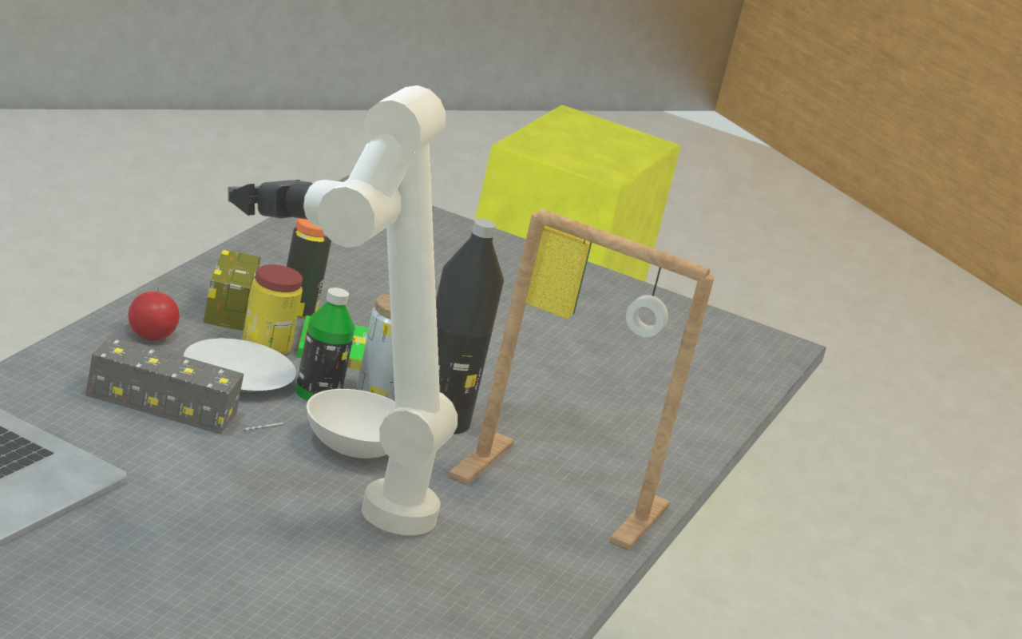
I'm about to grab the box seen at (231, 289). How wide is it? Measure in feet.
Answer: 0.2
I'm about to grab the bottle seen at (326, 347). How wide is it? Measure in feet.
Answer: 0.2
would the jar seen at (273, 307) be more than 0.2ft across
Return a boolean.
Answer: true
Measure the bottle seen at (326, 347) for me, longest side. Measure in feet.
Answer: 0.5
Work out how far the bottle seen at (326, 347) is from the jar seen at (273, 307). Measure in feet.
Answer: 0.5
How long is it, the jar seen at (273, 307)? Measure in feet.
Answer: 0.4
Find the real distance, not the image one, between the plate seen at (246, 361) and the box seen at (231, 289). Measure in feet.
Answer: 0.4
